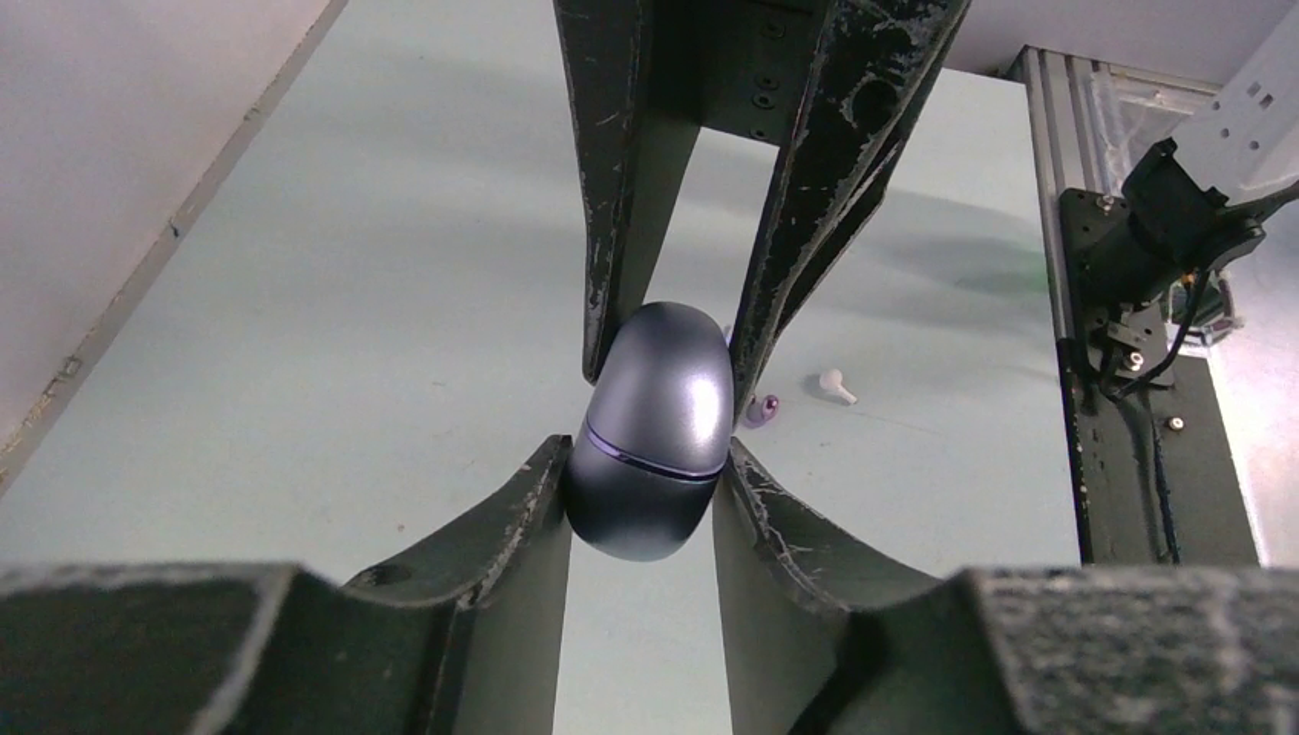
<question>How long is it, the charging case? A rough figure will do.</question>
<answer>5 cm</answer>
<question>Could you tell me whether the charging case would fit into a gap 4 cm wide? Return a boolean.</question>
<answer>True</answer>
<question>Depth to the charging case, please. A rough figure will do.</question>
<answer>12 cm</answer>
